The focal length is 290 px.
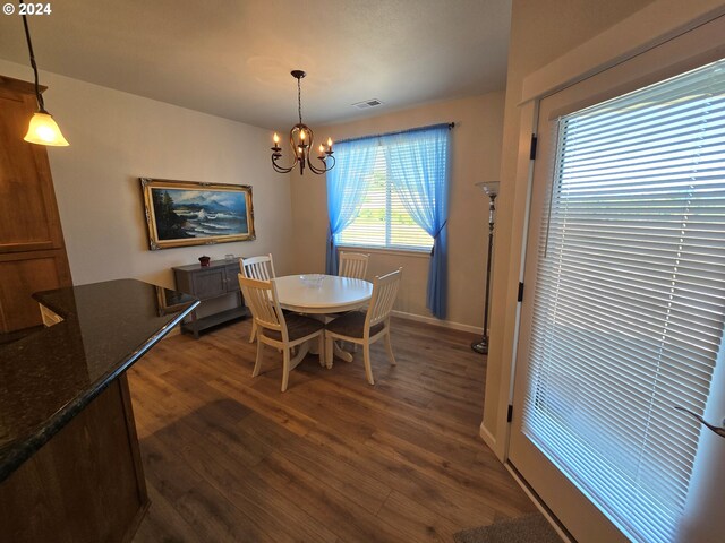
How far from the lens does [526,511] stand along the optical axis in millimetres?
1484

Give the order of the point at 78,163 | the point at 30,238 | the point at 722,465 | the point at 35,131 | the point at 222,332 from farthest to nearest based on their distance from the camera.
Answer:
the point at 222,332 → the point at 78,163 → the point at 30,238 → the point at 35,131 → the point at 722,465

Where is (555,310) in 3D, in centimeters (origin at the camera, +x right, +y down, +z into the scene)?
(92, 19, 140)

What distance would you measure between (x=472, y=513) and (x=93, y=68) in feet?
14.1

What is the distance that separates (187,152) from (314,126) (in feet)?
6.00

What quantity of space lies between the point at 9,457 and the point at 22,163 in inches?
105

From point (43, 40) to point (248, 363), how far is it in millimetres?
2950

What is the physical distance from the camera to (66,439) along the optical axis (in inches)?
40.1

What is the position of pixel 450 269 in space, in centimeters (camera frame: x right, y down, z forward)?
(112, -2, 374)

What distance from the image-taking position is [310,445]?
1.92 meters

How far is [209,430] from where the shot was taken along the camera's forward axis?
205 cm

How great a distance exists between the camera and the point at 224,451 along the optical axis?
73.6 inches

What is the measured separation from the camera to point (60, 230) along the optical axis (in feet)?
7.77

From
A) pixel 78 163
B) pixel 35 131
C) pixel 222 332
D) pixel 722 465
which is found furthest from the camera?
pixel 222 332

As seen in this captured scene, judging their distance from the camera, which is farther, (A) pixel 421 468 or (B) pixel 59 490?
(A) pixel 421 468

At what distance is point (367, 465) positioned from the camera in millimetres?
1762

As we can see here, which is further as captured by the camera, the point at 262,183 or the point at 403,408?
the point at 262,183

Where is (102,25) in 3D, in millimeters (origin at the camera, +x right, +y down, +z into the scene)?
(-1745, -1654, 1964)

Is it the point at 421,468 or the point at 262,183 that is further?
the point at 262,183

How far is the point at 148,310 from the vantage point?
55.8 inches

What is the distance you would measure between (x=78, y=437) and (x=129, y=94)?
138 inches

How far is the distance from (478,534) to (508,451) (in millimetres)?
522

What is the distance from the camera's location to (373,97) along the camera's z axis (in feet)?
10.9
